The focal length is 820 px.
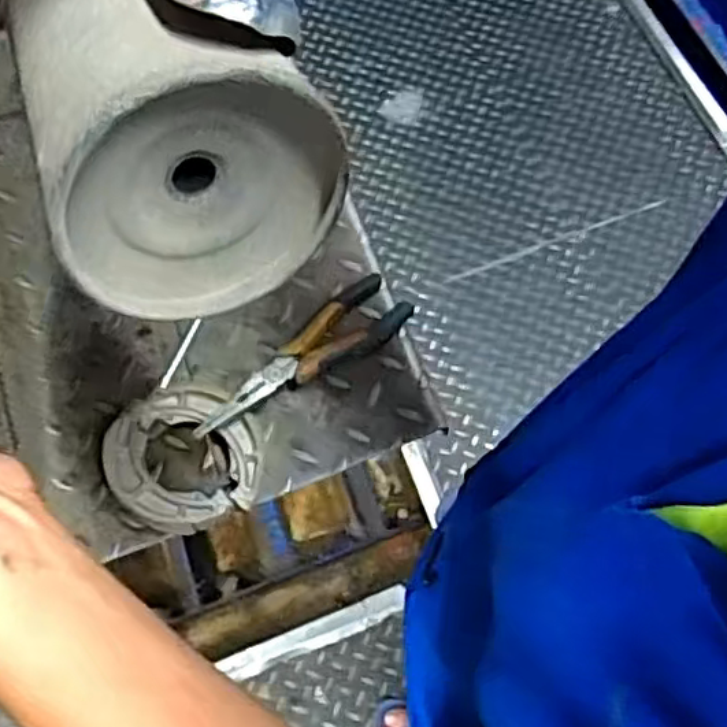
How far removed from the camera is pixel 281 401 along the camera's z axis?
0.67 m

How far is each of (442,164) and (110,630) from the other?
170.7cm

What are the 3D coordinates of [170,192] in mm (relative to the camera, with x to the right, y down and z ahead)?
(-70, -62, 294)

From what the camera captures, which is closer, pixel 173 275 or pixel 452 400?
pixel 173 275

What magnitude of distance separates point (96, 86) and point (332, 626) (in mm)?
1423

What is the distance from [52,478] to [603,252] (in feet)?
4.66

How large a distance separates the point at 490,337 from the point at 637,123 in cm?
64.7

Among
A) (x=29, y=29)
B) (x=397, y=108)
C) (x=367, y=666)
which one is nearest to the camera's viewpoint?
(x=29, y=29)

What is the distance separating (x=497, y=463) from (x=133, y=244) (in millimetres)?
293

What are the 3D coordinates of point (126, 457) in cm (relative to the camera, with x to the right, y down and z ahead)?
(-18.4, 7.2, 64.8)

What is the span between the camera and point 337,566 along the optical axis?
1751 mm

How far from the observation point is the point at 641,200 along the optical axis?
1.84 metres

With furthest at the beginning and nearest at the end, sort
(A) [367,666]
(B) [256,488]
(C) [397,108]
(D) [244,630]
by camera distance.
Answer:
(C) [397,108] → (D) [244,630] → (A) [367,666] → (B) [256,488]

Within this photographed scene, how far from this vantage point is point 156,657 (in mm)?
330

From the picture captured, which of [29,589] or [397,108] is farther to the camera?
[397,108]

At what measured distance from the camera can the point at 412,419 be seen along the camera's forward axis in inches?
26.10

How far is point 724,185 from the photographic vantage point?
1842mm

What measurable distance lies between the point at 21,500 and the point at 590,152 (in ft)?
5.87

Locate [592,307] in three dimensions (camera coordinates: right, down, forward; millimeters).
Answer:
(495, -123, 1764)

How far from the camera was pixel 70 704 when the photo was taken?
0.31 m

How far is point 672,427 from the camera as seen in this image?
1.009ft

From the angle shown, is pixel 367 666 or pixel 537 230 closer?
pixel 367 666

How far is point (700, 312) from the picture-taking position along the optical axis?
12.52 inches
